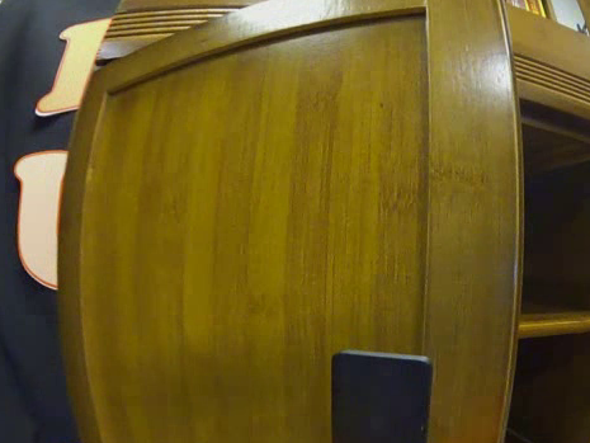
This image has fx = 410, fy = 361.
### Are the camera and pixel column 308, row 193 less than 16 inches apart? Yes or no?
Yes

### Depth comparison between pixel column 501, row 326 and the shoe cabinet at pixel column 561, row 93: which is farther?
Farther: the shoe cabinet at pixel column 561, row 93

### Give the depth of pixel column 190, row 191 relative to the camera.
I'd estimate 8.1 inches.

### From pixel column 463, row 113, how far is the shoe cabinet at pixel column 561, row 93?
approx 11.0 inches

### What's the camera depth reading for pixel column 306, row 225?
It's roughly 7.0 inches from the lens.

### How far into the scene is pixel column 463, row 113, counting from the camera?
That's 5.9 inches.

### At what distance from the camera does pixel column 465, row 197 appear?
Its depth is about 5.8 inches.

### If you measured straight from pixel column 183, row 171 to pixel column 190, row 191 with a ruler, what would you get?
That's roughly 0.5 inches.

